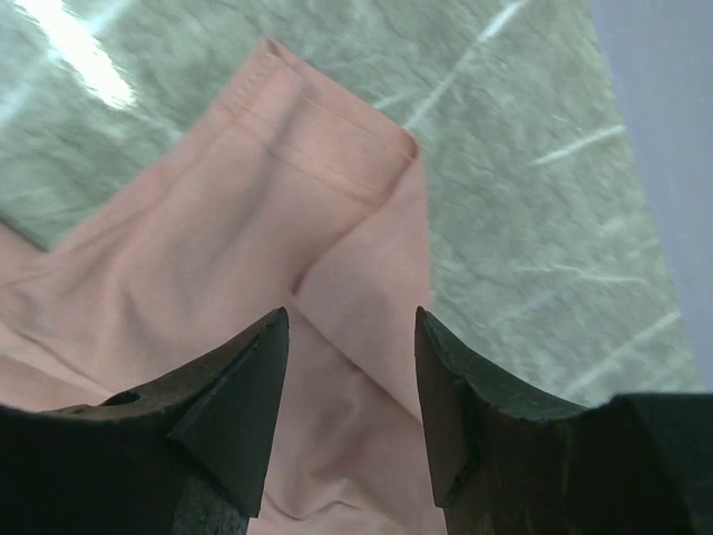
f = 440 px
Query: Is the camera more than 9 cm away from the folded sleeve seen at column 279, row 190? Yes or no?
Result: yes
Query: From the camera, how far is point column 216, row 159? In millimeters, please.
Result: 155
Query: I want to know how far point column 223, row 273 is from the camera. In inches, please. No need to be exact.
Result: 7
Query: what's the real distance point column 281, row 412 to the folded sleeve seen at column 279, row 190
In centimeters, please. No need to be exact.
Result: 9
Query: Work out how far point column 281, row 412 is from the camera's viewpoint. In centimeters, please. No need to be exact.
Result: 19
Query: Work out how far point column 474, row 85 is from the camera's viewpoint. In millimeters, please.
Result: 190
